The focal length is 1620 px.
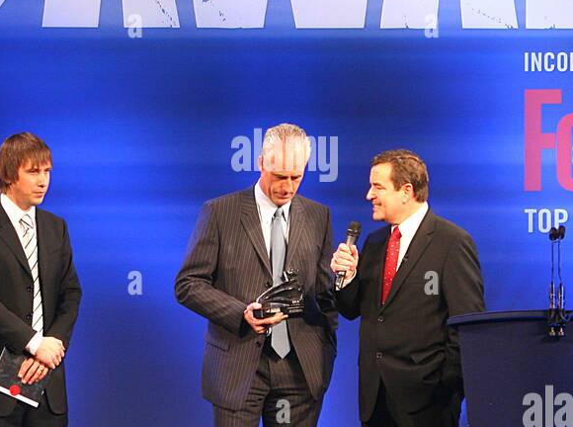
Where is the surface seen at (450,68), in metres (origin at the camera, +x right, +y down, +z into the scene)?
(0.73, -0.64, 7.20)

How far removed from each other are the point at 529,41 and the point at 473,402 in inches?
82.3

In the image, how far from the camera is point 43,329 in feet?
22.0

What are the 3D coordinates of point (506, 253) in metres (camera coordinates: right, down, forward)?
(0.98, 0.18, 7.20)

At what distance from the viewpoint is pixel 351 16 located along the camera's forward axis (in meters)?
7.19

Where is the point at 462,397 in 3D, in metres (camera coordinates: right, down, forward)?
(0.69, 0.72, 6.38)

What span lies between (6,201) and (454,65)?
2.06 metres

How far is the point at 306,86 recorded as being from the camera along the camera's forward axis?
7199 mm

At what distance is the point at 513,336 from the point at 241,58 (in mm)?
2220

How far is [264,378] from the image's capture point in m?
6.62

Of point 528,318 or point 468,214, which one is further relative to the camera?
point 468,214

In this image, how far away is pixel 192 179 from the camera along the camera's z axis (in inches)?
284

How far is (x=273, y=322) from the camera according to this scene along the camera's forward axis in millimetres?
6457

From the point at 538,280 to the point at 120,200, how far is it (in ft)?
6.22

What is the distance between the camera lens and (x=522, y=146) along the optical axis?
23.6 ft

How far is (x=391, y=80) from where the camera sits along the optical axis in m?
7.20

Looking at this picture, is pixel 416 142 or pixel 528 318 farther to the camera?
pixel 416 142

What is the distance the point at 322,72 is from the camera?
7203 mm

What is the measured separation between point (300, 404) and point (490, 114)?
1589 mm

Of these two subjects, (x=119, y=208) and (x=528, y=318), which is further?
(x=119, y=208)

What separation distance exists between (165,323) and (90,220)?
571mm
